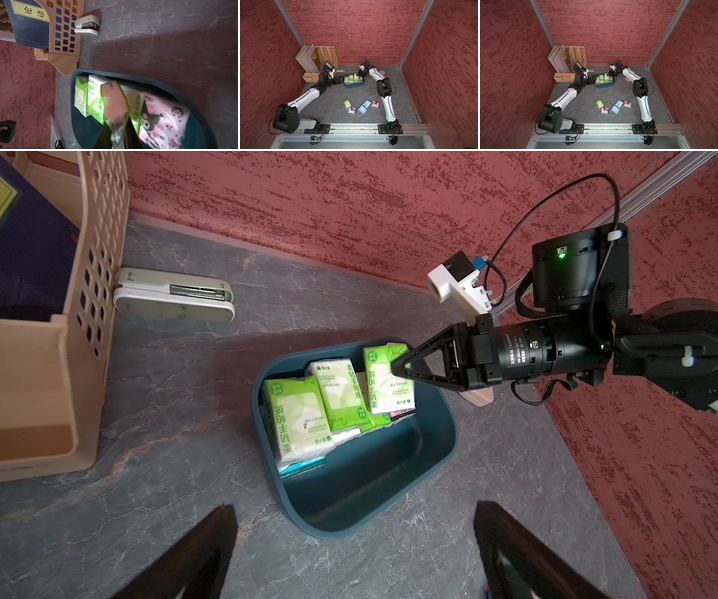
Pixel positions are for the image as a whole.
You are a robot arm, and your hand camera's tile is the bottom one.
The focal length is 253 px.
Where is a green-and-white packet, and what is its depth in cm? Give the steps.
Position in the image: (388, 384)
Endpoints: (385, 344), (393, 411)
Span in pixels = sqrt((393 - 385)**2 + (411 - 344)**2) = 67 px
Actual span ~ 7.7 cm
Depth = focal length * actual span / span in pixels = 253 * 7.7 / 67 = 29.1 cm
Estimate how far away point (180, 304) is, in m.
0.263
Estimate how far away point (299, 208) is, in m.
0.390
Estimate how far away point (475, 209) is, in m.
0.477
